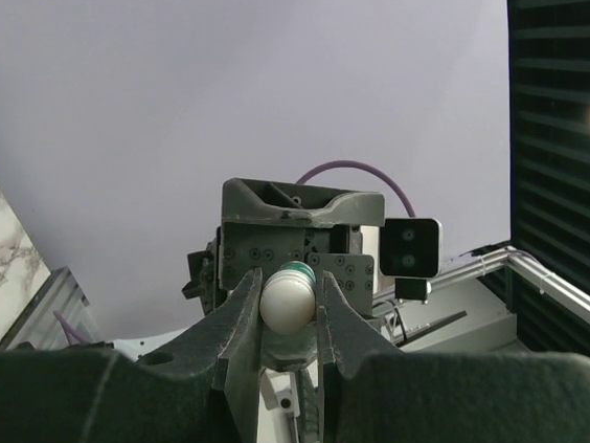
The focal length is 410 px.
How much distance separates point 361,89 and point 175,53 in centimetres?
33.0

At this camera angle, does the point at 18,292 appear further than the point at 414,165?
No

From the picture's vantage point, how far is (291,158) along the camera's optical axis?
0.789 metres

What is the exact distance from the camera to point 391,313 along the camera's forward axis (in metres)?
0.907

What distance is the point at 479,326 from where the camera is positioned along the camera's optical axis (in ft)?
10.627

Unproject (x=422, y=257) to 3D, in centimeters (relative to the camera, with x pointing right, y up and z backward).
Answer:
(8.9, -2.5, -28.4)

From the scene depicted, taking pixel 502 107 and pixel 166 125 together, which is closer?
pixel 166 125

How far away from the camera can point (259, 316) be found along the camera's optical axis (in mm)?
134

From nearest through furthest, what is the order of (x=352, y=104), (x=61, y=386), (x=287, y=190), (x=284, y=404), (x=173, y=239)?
(x=61, y=386) → (x=287, y=190) → (x=352, y=104) → (x=173, y=239) → (x=284, y=404)

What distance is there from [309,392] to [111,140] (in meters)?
0.596

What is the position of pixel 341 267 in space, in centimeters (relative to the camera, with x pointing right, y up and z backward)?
(2.8, -2.7, -24.4)

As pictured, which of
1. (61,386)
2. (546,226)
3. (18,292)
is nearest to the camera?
(61,386)

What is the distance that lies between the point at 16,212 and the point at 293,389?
1.953ft

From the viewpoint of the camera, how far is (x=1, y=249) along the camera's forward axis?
2.113 ft

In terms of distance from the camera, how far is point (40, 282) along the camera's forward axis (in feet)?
2.345

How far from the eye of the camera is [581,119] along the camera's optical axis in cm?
211.3

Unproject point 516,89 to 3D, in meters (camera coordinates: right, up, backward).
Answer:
(1.356, 0.808, -2.456)

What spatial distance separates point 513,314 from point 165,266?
3236mm

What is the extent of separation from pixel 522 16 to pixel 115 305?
2.550 m

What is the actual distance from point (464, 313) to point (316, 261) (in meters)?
0.666

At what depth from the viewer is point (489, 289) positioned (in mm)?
3499

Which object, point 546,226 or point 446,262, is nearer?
point 446,262

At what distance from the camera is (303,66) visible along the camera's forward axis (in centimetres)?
72.6
